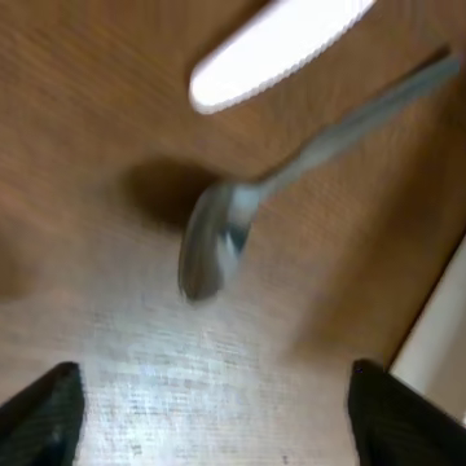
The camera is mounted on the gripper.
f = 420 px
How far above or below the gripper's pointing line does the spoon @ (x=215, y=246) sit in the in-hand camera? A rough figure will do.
2 centimeters up
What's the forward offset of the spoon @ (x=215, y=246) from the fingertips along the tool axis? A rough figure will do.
Approximately 3 centimeters
